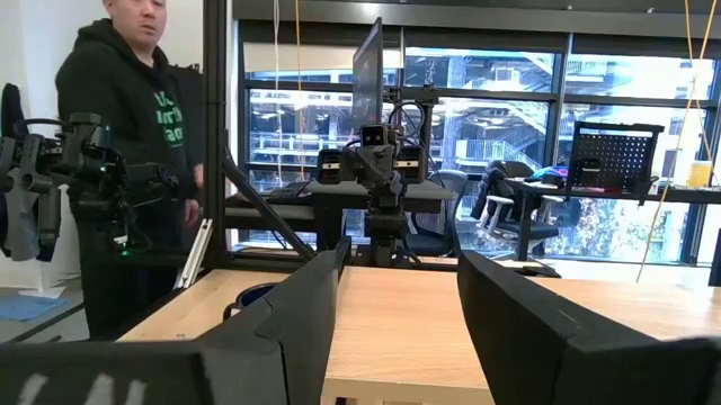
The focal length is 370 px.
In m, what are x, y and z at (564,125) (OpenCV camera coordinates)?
(1.887, -0.742, 3.472)

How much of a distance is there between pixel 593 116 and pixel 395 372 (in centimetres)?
396.0

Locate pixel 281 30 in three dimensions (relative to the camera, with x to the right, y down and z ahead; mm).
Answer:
(-807, -1602, 3379)

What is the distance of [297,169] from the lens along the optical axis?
141.91 inches

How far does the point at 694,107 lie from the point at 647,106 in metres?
0.349

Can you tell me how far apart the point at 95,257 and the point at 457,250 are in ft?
7.339

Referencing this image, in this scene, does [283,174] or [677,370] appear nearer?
[677,370]

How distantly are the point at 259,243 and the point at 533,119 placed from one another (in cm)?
330.6

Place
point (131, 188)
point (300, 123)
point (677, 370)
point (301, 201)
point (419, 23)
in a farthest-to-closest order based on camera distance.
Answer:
point (300, 123) → point (419, 23) → point (301, 201) → point (131, 188) → point (677, 370)

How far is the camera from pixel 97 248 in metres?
0.806

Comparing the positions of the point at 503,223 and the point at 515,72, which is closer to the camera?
the point at 503,223

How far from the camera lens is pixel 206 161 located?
742mm

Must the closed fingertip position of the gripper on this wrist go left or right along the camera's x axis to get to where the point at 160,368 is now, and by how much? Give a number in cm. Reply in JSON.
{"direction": "left", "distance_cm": 3.1}

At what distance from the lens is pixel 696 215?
3.372 m

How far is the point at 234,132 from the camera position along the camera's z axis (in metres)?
3.539

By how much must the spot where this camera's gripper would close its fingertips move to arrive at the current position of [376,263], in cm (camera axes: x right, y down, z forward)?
(0.9, 11.0, 66.1)

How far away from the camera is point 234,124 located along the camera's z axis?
3.528 meters

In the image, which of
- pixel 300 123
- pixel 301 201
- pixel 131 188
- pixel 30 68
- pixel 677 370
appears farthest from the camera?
pixel 300 123

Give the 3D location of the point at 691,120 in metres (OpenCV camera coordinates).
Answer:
(2.784, -0.706, 3.112)

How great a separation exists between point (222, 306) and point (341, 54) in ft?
10.499

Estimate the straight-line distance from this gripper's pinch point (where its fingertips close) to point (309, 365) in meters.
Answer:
0.044

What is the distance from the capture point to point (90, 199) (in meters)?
0.774

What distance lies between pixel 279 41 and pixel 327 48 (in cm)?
45.0

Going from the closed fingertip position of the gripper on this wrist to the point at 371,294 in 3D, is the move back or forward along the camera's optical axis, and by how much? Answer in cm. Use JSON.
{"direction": "forward", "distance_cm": 21.6}

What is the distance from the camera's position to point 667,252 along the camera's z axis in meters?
3.456

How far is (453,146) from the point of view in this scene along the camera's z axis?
11.787 ft

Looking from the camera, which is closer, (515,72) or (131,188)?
(131,188)
